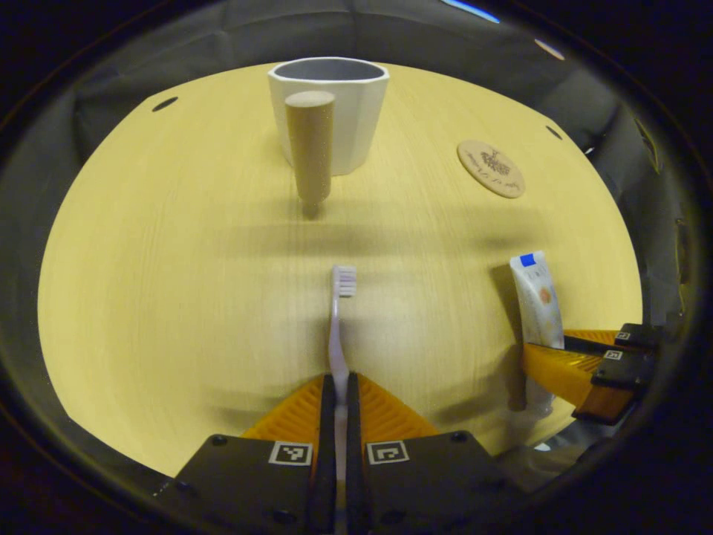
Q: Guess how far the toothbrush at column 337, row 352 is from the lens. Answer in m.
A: 0.138
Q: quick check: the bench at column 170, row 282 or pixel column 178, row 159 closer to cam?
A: bench at column 170, row 282
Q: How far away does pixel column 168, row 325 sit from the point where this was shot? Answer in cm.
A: 12.8
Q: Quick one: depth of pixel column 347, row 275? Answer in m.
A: 0.159
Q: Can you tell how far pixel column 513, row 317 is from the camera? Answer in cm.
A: 17.4
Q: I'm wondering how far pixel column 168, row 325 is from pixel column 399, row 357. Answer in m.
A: 0.170
